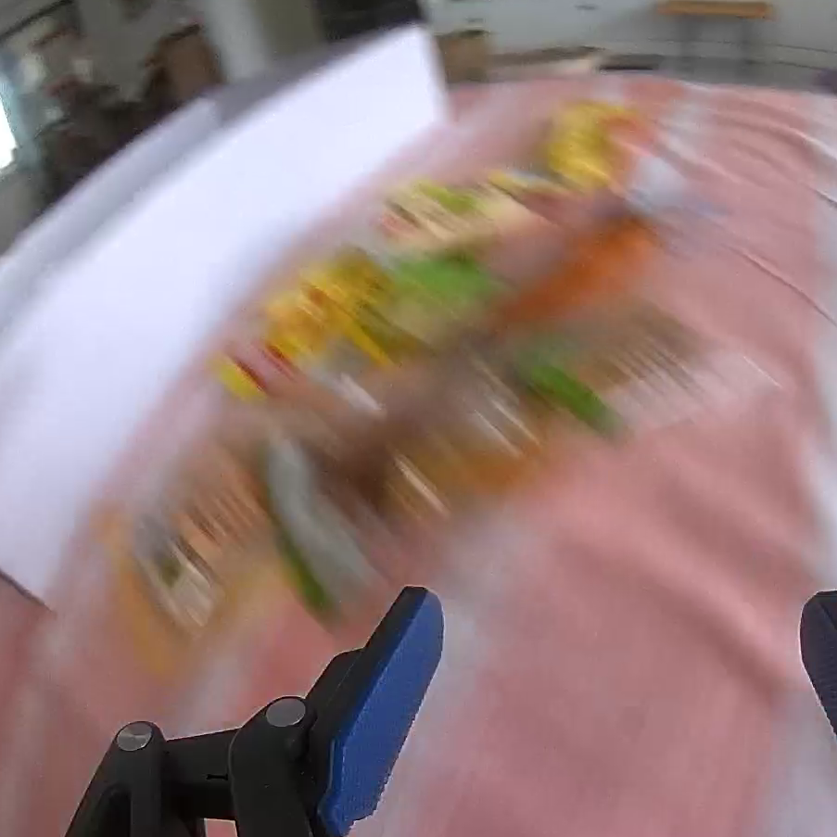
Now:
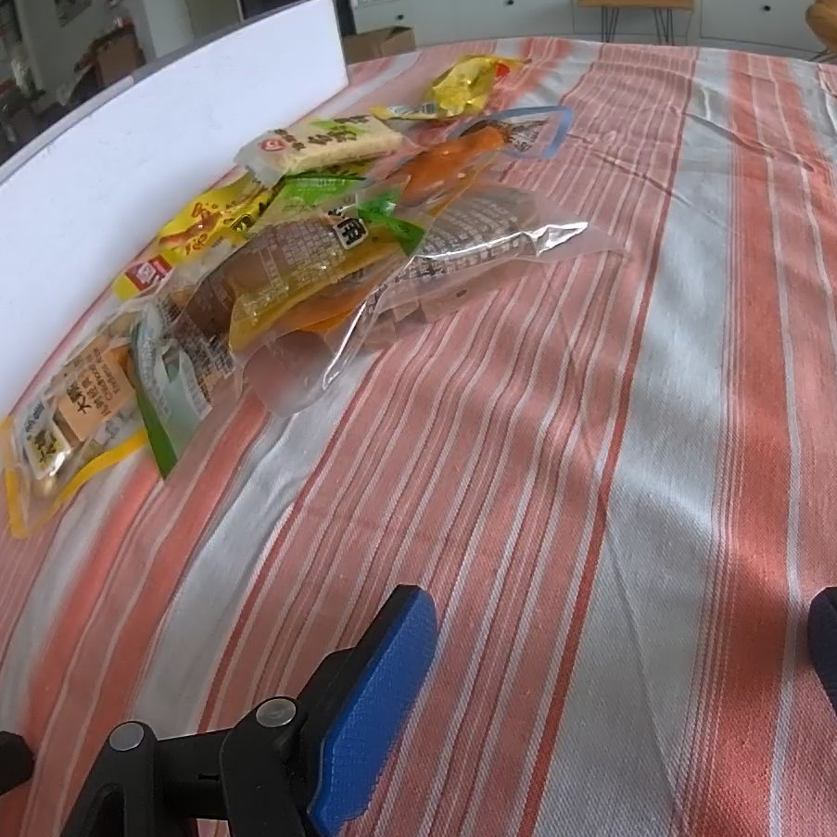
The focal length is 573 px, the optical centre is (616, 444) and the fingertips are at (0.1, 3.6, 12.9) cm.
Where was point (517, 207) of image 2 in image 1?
[671, 336]
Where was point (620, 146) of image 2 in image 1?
[762, 242]
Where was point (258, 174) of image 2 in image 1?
[376, 258]
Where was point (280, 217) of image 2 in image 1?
[407, 312]
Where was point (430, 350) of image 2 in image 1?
[603, 511]
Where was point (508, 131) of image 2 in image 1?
[642, 215]
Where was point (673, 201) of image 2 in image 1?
[827, 325]
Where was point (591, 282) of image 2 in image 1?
[763, 439]
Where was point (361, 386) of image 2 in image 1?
[533, 550]
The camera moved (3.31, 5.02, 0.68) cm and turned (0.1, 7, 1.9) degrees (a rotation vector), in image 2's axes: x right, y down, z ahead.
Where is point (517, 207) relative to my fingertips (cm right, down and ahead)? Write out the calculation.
In image 1: (671, 336)
Lens distortion: too large to triangulate
Depth by eye ≈ 18.6 cm
Right of the camera ≈ -3.5 cm
Down from the camera ≈ -8.3 cm
From the fingertips = (right, down, depth) − fingertips = (-3.5, -8.3, 18.6) − (0.1, 3.6, 12.9) = (-3.6, -11.9, 5.7) cm
Would closing now pinch that exact spot? no
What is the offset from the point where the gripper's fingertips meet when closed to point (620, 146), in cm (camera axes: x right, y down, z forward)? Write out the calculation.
In image 1: (762, 242)
Lens distortion: too large to triangulate
Depth by eye ≈ 26.3 cm
Right of the camera ≈ 0.2 cm
Down from the camera ≈ -15.1 cm
From the fingertips = (right, down, depth) − fingertips = (0.2, -15.1, 26.3) − (0.1, 3.6, 12.9) = (0.1, -18.7, 13.4) cm
Would closing now pinch that exact spot? no
